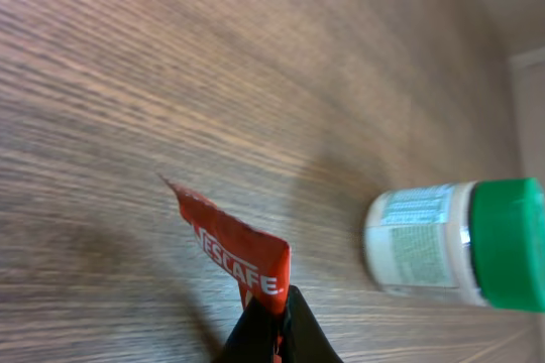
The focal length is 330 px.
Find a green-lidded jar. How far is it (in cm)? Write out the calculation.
Location: (459, 246)
Edges: (460, 184), (460, 303)
Size in the image = 303 - 184 = 119 px
Physical size ≈ 6.1 cm
Distance from the camera = focal length × physical size / size in the image = 330 × 6.1 / 119 = 16.9 cm
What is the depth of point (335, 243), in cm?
18.1
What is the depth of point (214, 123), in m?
0.14
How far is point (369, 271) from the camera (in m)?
0.20
